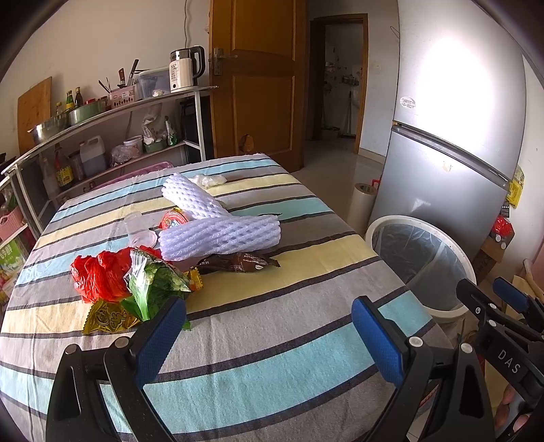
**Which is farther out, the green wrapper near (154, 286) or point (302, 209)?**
I think point (302, 209).

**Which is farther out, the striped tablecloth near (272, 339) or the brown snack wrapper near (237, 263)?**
I think the brown snack wrapper.

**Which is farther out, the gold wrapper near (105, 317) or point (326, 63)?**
I think point (326, 63).

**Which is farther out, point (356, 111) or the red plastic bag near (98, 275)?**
I think point (356, 111).

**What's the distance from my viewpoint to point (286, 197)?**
It's about 0.33 m away.

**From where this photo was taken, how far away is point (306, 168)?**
Somewhere near 1.80 m.

